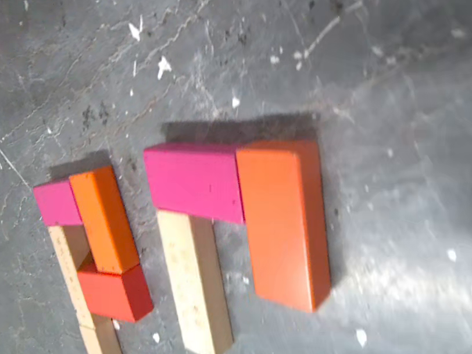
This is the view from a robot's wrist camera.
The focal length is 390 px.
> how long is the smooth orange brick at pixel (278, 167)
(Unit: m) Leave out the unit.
0.063
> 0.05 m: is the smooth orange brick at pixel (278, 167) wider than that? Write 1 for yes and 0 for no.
0
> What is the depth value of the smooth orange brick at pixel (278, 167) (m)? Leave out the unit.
0.144
